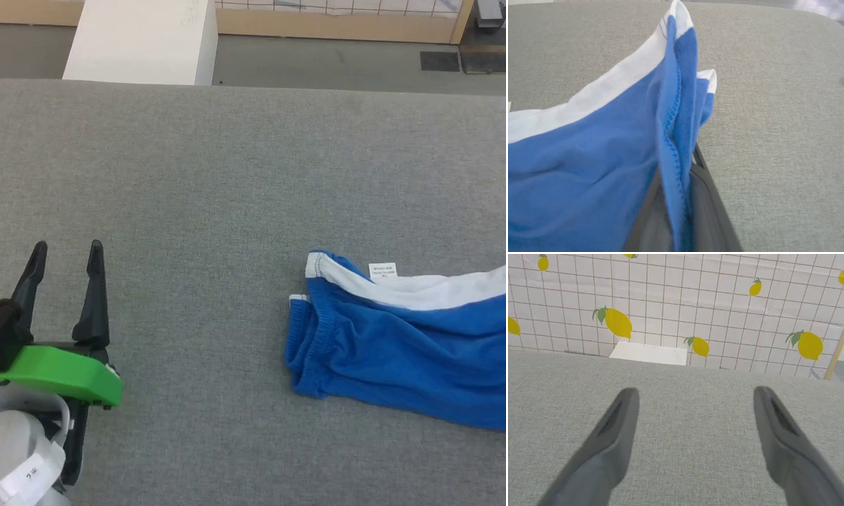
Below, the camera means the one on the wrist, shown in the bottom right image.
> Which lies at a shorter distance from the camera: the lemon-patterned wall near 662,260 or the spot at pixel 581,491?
Going with the spot at pixel 581,491.
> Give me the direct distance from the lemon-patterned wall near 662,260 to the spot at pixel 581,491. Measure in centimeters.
It's about 79cm.
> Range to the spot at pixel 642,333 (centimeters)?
90cm from the camera.
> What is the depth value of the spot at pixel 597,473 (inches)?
Depth: 3in.
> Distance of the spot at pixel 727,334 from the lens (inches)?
The depth is 34in.
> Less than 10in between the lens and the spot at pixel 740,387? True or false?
False
